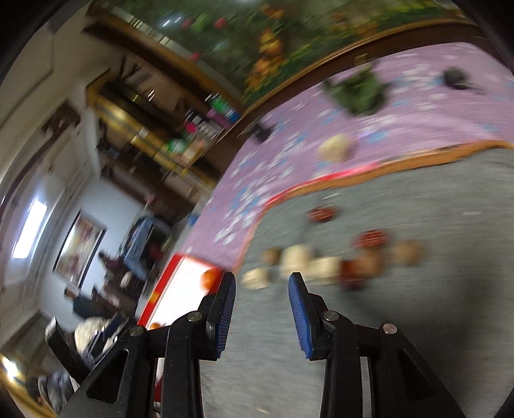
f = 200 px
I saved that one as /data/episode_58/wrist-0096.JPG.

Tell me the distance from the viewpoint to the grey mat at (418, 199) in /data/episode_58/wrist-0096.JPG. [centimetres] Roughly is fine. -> Its depth is about 14 cm.
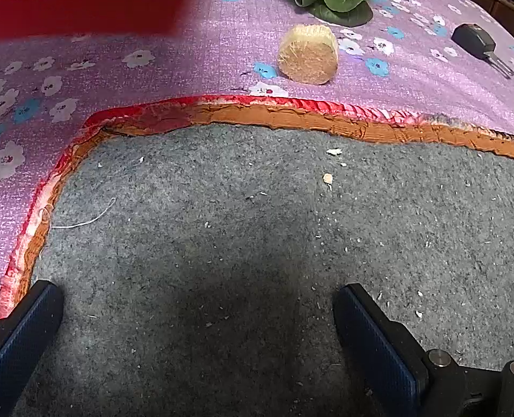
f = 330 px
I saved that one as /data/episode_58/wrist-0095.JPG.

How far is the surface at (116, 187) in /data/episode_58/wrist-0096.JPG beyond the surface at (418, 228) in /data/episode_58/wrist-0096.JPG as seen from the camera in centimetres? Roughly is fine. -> Looks like 413 cm.
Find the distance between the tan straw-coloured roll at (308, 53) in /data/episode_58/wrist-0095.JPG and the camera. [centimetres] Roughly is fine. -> Close to 18 cm.
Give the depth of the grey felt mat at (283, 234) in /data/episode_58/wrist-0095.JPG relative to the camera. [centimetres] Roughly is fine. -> Estimated at 13 cm.
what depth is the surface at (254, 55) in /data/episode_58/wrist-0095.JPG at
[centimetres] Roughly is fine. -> It's about 21 cm away.
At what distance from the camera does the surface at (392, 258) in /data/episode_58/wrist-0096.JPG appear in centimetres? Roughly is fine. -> About 14 cm.
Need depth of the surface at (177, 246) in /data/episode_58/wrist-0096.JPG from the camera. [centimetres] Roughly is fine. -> 337 cm, roughly.
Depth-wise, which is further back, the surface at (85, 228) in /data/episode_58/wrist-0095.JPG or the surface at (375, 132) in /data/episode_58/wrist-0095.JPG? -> My answer is the surface at (375, 132) in /data/episode_58/wrist-0095.JPG.
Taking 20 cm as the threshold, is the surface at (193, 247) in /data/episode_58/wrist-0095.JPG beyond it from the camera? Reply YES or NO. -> NO
